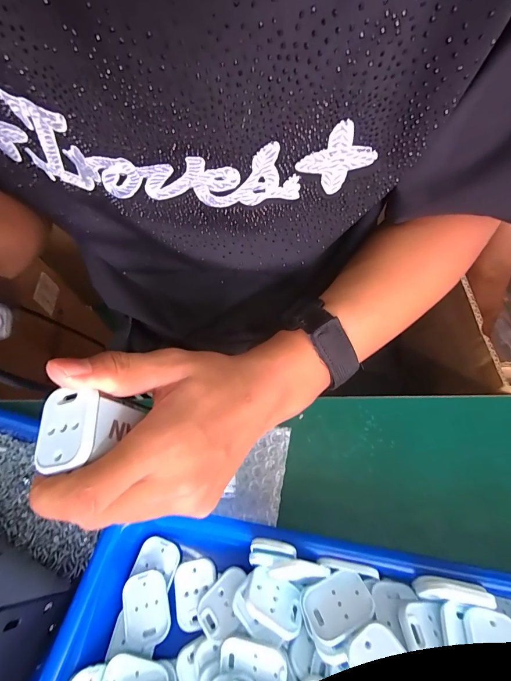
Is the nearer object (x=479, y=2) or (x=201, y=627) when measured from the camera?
(x=479, y=2)

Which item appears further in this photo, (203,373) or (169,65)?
(203,373)

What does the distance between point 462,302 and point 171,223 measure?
292 millimetres

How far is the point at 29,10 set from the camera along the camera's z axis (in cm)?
13.4

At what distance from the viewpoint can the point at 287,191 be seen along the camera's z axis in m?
0.200

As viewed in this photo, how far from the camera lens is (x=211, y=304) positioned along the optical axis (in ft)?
1.073

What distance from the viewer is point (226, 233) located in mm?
238

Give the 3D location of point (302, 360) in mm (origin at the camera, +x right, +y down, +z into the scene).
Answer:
(31, 13, 226)

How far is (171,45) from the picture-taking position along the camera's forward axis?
12.8 cm

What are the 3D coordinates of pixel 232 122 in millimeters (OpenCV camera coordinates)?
(-10, -98, 156)

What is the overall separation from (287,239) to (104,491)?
183 millimetres

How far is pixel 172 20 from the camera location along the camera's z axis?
12.1 centimetres

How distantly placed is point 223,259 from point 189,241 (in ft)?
0.095

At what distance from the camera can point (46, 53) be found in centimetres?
14.6

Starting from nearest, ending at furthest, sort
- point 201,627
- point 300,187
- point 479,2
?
point 479,2, point 300,187, point 201,627

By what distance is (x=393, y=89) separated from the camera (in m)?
0.153

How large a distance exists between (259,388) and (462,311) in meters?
0.254

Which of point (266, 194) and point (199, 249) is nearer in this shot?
point (266, 194)

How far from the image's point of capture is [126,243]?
274 millimetres

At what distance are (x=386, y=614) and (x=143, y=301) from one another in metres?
0.302

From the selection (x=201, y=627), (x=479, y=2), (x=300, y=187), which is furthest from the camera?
(x=201, y=627)

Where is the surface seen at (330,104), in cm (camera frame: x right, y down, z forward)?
(3.4, -10.6, 15.6)

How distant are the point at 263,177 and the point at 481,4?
10.3 cm
